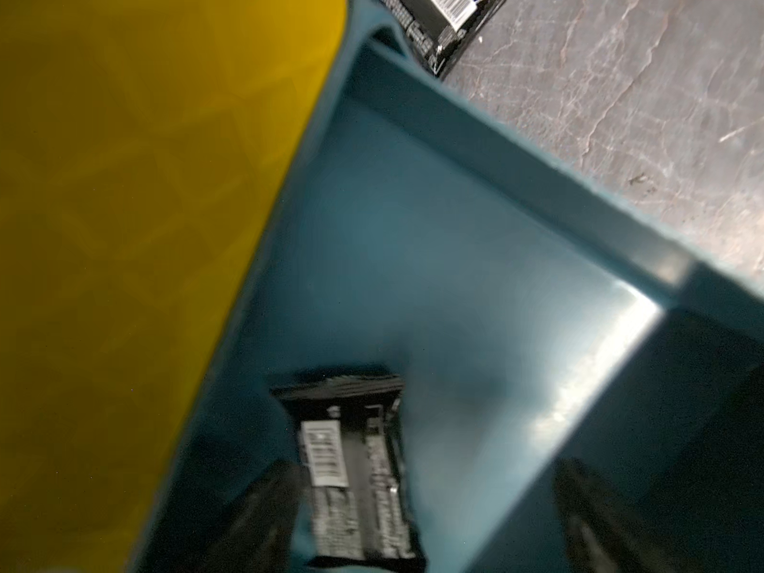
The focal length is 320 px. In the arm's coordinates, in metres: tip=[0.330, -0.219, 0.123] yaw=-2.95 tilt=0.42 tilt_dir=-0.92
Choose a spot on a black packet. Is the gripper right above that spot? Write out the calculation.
Black packet: pixel (443, 25)
Where the gripper would land: (460, 354)
Offset right in the image ~ -0.008 m
Offset up in the image ~ 0.178 m
Image right, in the arm's axes = (cos(yaw), sin(yaw)) = (cos(-2.95), sin(-2.95)) = (-0.982, -0.190)
Image up, in the arm's axes = (-sin(yaw), cos(yaw)) = (0.190, -0.982)
Move = offset right * image right + offset up * image up = -0.008 * (-0.982, -0.190) + 0.178 * (0.190, -0.982) = (0.042, -0.173) m
New position = tip + move = (0.330, -0.219) + (0.042, -0.173) = (0.372, -0.392) m
Distance to move = sqrt(0.042**2 + (-0.173)**2) = 0.178 m
Lined up (within 0.02 m)? 0.178 >= 0.02, so no
